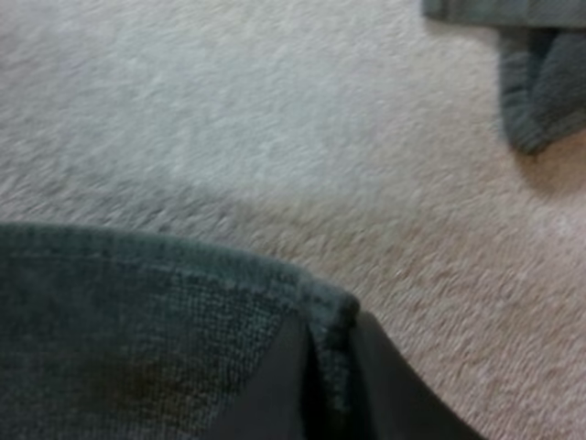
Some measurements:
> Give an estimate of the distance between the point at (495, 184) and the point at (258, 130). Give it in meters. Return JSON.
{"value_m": 0.115}
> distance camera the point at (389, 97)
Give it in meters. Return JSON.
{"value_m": 0.273}
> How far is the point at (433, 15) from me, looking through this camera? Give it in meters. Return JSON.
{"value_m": 0.277}
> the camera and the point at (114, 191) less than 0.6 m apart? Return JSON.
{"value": true}
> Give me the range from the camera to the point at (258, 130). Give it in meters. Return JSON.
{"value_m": 0.272}
